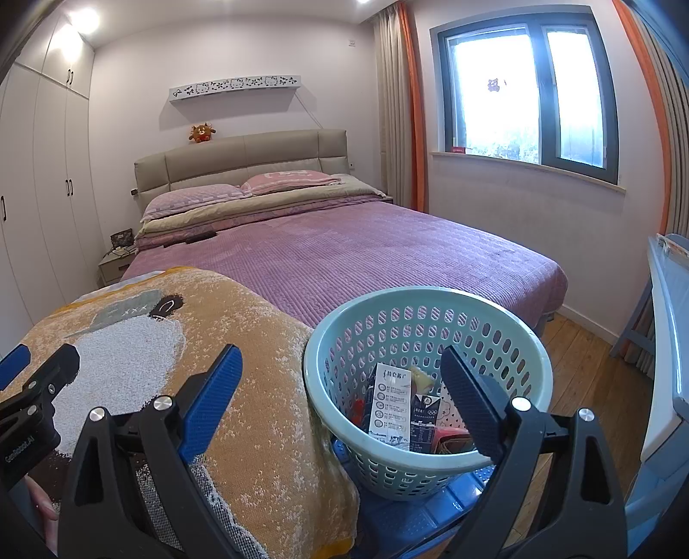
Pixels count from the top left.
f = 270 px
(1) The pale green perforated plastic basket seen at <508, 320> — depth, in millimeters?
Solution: About 290 mm.
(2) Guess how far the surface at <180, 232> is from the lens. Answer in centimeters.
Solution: Approximately 131.7 cm.
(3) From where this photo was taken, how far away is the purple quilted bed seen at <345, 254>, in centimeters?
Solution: Roughly 96.6 cm from the viewpoint.
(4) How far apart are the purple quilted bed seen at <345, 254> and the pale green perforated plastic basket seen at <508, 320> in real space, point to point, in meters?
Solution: It's about 0.722 m.
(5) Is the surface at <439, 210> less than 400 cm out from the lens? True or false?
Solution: true
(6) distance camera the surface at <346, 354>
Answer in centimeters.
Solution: 33.0 cm from the camera.
